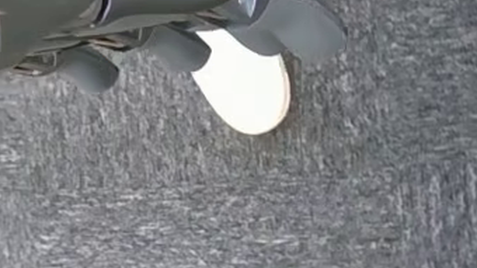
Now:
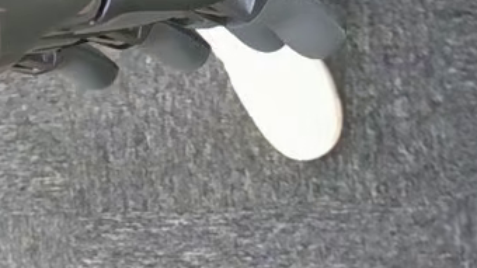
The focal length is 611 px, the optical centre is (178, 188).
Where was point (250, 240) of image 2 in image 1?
[203, 214]
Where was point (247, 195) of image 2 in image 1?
[200, 170]
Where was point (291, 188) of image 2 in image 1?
[242, 162]
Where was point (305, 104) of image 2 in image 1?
[255, 79]
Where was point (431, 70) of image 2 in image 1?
[374, 46]
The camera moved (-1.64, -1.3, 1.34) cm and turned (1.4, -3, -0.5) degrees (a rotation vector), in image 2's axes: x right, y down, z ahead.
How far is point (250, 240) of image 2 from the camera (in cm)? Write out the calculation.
Same point in image 1: (203, 214)
Lens distortion: small
Corrected for the turn = (203, 214) rotated by (-1.4, 3, 0.5) degrees = (235, 229)
Parallax in x = 235 - 250 = -15 px
Pixels from centre = 235 - 178 = 57 px
Depth = (focal length · move right - pixels from centre · move ahead) / parallax = (611 · (-1.64) - 57 · 1.34) / (-15) = (-1002.04 - 76.38) / (-15) = -1078.42 / (-15) = 71.9 cm
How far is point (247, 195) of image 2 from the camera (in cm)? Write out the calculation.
Same point in image 1: (200, 170)
Lens distortion: small
Corrected for the turn = (200, 170) rotated by (-1.4, 3, 0.5) degrees = (232, 185)
Parallax in x = 232 - 247 = -15 px
Pixels from centre = 232 - 178 = 54 px
Depth = (focal length · move right - pixels from centre · move ahead) / parallax = (611 · (-1.64) - 54 · 1.34) / (-15) = (-1002.04 - 72.36) / (-15) = -1074.4 / (-15) = 71.6 cm
